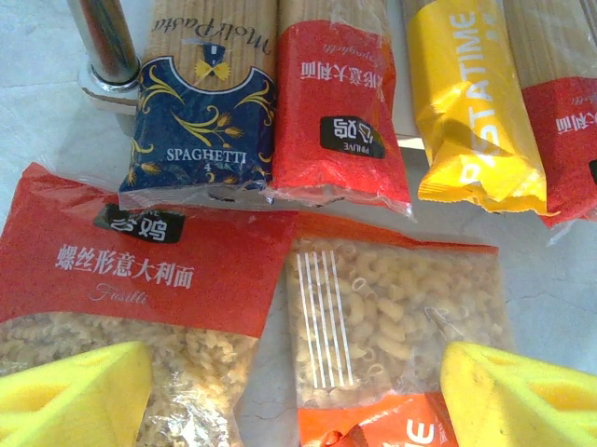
From the viewpoint of this photo, pixel (282, 304) is 26 centimetres away.
Pixel (504, 275) has a depth from the camera of 32 centimetres.
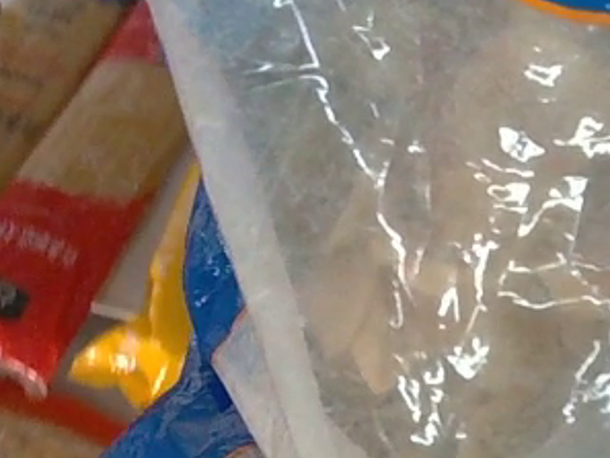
From the viewpoint of this photo, pixel (77, 177) is 49 centimetres away.
Pixel (72, 288) has a depth from the camera of 46 centimetres.
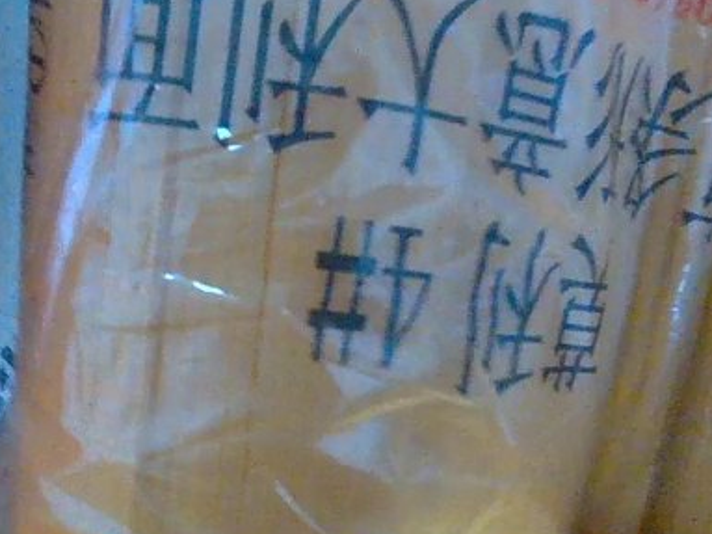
From the viewpoint of this photo, pixel (668, 387) is 9 centimetres away.
Pixel (277, 380) has a depth from the camera of 7 centimetres.
